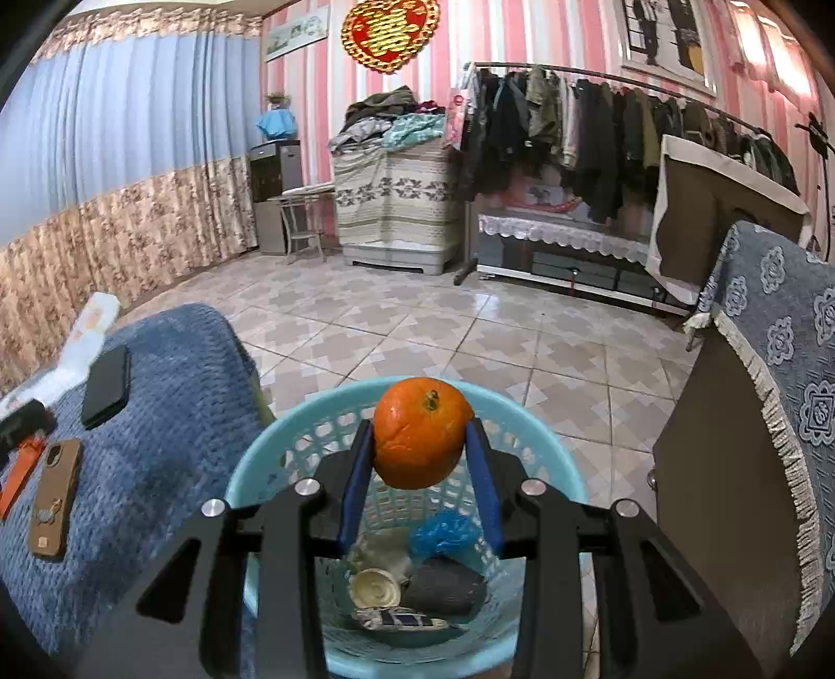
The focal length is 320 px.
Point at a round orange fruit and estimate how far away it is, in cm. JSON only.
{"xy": [420, 439], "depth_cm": 10.6}
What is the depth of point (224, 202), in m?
2.249
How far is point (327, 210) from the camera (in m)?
2.332
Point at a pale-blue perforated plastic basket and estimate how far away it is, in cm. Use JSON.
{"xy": [251, 470], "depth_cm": 19.9}
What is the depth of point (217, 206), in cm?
220.3
